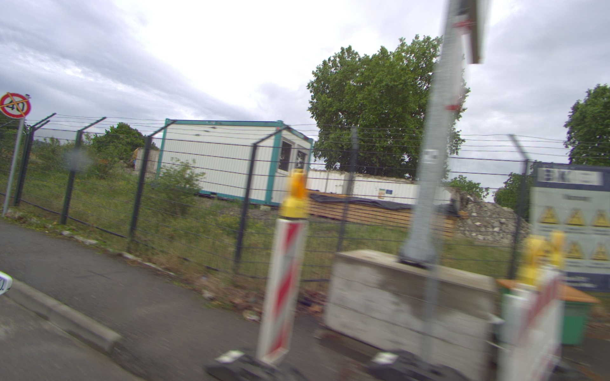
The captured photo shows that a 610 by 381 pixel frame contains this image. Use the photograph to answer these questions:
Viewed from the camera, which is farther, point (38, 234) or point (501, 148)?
point (38, 234)

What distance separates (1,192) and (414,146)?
138ft

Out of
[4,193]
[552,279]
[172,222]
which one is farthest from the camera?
[4,193]

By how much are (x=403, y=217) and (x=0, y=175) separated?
17358mm

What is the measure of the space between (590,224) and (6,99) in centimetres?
1191

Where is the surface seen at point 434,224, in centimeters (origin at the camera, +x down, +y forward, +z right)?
(26, 337, 138)

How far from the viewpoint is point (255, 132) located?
11.1 meters

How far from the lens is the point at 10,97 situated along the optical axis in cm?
755

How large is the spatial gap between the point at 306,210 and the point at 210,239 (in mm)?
5598

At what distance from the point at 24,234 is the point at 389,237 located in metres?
7.50

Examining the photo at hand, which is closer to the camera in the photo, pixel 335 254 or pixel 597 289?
pixel 597 289

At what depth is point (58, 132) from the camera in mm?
7449

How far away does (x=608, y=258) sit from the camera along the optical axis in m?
4.45

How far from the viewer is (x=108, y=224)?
6.72 meters

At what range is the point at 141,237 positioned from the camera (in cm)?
561

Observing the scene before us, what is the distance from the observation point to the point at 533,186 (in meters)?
4.41

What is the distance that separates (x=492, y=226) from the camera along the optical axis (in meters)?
16.9

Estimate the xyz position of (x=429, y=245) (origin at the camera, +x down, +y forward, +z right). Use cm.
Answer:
(48, 334, 131)

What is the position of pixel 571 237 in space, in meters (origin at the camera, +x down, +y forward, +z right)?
(0.53, 4.44, 3.76)

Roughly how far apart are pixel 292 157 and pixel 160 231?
19.1 feet

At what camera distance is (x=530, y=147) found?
4.65 m

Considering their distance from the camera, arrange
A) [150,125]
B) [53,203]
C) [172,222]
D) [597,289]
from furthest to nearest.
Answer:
1. [53,203]
2. [172,222]
3. [150,125]
4. [597,289]

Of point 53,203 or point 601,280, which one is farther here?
point 53,203
